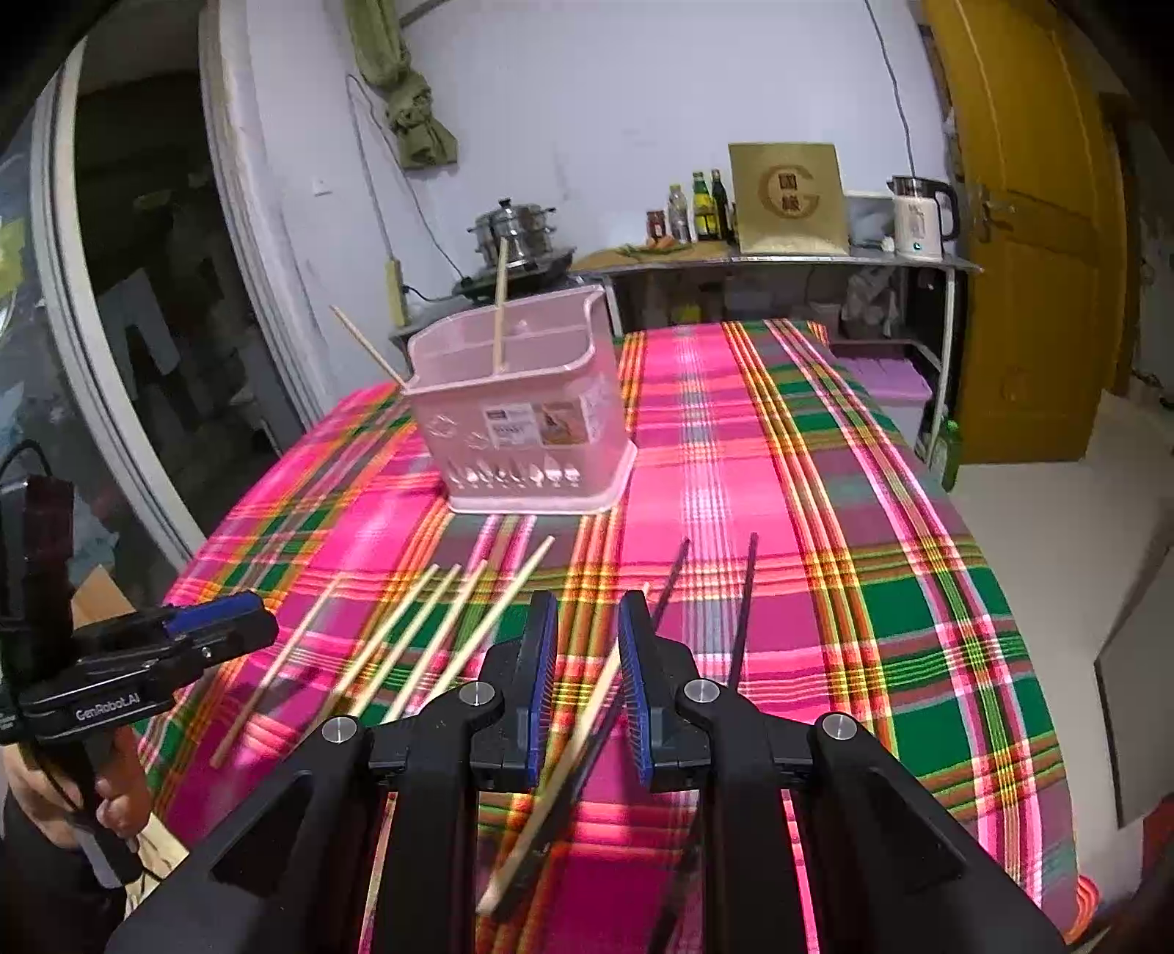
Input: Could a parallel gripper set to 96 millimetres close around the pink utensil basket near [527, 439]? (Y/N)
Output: N
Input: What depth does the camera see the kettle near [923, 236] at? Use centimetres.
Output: About 77.8 centimetres.
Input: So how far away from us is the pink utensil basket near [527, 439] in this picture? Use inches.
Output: Approximately 11.9 inches.
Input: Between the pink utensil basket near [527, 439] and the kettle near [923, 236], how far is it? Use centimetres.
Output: Estimated: 121.4 centimetres.
